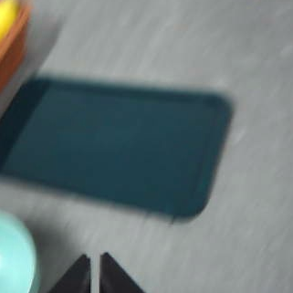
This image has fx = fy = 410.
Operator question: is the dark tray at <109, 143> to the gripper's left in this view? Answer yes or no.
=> no
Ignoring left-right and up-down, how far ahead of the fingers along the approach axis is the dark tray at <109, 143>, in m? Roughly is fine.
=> 0.33 meters
